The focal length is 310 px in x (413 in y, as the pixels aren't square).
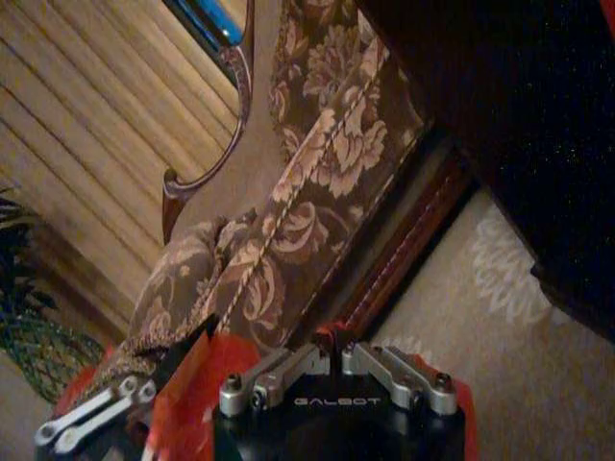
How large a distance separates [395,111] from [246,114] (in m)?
1.106

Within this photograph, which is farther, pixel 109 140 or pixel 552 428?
pixel 109 140

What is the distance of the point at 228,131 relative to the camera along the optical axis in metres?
2.190

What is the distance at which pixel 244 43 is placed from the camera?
5.492 feet

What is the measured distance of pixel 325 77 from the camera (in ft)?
4.334

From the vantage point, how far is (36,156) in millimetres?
2094

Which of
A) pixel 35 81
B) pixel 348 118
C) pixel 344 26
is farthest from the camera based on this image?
pixel 35 81

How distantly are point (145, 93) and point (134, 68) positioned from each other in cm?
13.4

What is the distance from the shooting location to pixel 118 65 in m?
2.052

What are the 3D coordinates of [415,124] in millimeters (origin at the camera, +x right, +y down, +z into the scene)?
(258, -206, 768)

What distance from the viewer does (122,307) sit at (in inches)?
92.75

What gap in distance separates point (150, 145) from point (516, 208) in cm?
223.6

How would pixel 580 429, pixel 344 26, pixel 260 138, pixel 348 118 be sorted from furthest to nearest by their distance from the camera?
pixel 260 138 → pixel 344 26 → pixel 348 118 → pixel 580 429

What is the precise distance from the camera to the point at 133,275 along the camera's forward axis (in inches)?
91.67

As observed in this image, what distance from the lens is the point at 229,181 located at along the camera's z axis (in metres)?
1.665

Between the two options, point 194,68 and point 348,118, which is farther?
point 194,68

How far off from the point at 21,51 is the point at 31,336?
1401mm

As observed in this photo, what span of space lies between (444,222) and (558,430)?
1.883ft

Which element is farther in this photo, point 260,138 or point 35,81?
point 35,81

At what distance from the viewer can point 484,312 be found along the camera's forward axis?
2.349ft

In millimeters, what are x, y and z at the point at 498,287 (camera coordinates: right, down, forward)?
(435, 90, 720)

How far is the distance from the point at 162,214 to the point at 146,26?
1010 mm

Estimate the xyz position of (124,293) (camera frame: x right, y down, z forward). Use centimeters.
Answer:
(-141.0, 32.7, 234.0)
